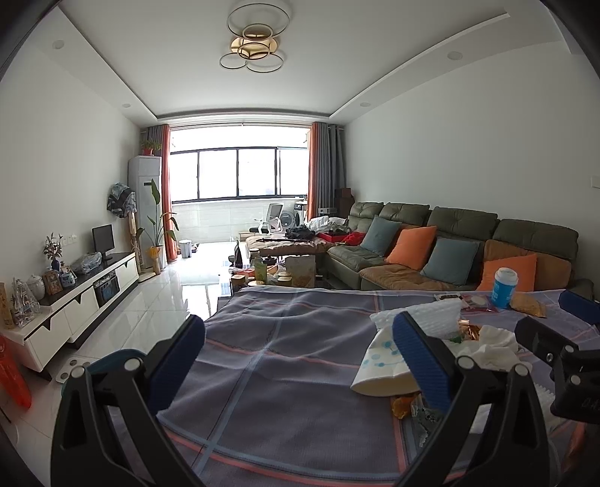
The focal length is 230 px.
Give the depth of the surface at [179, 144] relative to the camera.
I'd say 3.862 m.
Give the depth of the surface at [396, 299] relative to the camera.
I'd say 0.428 m.
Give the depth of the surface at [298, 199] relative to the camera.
I'd say 4.979 m.
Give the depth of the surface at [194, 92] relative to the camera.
I'd say 2.191 m.
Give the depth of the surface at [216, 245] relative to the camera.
I'd say 4.515 m.
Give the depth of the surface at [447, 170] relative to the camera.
I'd say 1.777 m.
